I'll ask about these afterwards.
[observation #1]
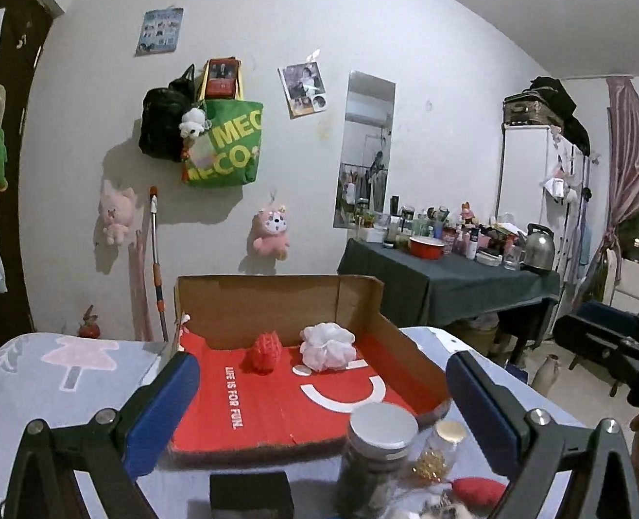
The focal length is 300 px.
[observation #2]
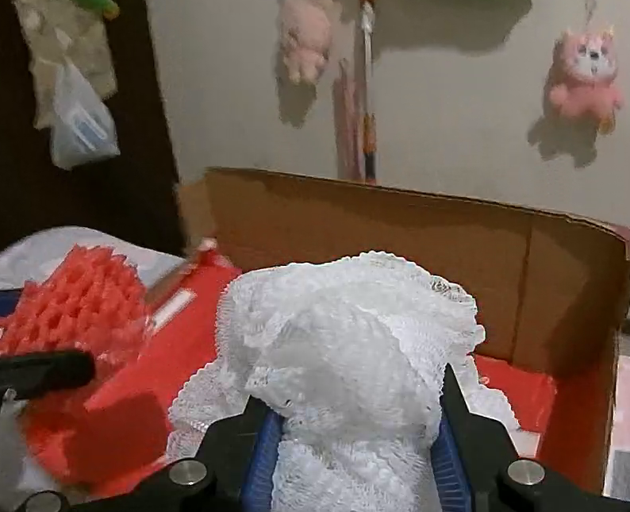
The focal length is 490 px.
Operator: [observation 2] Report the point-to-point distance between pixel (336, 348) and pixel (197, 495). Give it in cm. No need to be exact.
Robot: 4 cm.
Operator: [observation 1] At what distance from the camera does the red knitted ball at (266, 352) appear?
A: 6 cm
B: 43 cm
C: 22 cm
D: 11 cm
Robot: B
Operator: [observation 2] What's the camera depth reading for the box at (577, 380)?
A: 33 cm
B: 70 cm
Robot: A
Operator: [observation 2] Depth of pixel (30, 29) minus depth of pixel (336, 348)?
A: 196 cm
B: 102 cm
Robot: B
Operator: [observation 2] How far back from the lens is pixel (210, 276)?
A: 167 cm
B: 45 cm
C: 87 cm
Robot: B
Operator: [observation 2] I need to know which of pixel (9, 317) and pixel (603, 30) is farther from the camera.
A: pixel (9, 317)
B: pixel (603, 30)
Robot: B
